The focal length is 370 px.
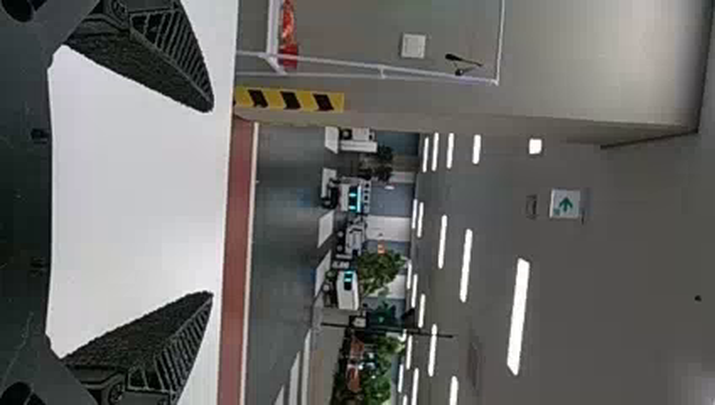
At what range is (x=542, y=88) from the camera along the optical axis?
1953 millimetres

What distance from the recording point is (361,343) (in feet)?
39.68

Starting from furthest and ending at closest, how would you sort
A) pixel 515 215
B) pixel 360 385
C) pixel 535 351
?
pixel 360 385 → pixel 515 215 → pixel 535 351

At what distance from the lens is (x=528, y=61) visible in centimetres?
195.2

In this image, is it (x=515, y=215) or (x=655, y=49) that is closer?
(x=655, y=49)

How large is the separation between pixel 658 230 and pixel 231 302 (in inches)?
116.10

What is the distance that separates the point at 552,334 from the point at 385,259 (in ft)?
20.73

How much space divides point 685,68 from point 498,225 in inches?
128.65

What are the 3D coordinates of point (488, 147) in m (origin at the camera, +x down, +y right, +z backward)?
(-0.840, 2.052, -5.734)

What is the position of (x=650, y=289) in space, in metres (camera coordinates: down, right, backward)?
(0.529, 1.751, -2.164)

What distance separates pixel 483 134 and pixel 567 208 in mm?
975

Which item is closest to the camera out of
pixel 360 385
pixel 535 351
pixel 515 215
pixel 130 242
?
pixel 130 242

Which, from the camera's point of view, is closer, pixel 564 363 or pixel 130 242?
pixel 130 242

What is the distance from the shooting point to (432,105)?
2004 millimetres

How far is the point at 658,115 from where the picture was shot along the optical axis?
1.92m

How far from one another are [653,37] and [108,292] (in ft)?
8.41

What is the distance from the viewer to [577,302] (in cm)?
290.6

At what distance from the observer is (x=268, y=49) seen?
5.508ft

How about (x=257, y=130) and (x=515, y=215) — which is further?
(x=515, y=215)

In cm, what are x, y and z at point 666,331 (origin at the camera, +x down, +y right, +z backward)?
(73.0, 172.8, -202.1)

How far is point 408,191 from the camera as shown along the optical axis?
10.80 meters

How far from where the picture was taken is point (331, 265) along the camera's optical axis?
8.76 metres

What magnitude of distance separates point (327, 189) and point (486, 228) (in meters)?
3.27
